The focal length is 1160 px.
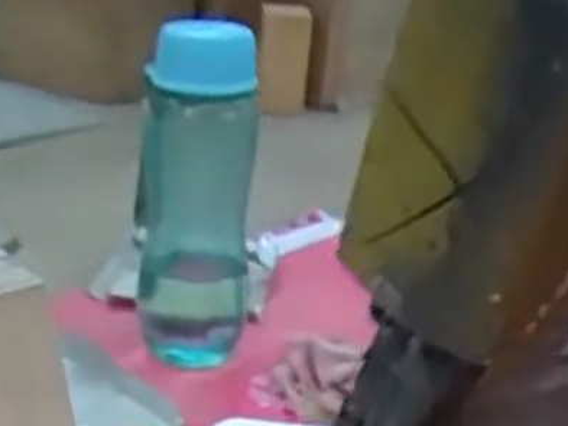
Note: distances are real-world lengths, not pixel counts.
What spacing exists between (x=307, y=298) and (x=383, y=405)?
2.029ft

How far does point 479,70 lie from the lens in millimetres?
263

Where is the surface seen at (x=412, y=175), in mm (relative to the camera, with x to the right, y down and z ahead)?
(30, -9, 276)

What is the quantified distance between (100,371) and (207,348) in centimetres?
9.9

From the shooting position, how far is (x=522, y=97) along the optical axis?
256 millimetres

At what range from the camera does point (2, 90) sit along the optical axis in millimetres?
1392

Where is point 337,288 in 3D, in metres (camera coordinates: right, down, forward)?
(0.042, 0.061, 0.945)

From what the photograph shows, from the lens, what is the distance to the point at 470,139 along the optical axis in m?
0.27

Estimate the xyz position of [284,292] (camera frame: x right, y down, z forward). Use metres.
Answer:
(0.000, 0.064, 0.940)

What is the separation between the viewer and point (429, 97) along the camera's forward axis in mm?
274

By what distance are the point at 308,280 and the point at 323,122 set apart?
22.53 inches

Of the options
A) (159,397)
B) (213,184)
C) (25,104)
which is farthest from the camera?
(25,104)

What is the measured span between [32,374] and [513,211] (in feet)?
1.31

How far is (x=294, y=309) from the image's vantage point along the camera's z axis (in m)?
0.91

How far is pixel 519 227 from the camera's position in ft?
0.86

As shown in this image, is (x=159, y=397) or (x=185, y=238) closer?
(x=159, y=397)

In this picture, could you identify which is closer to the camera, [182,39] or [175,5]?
[182,39]

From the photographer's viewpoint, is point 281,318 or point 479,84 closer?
point 479,84

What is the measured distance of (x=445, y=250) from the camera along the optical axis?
0.897 feet

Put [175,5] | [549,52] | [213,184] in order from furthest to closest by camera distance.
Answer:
[175,5]
[213,184]
[549,52]

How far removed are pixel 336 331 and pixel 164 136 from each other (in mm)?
228

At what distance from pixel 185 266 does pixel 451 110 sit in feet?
1.84

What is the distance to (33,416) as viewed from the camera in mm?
607
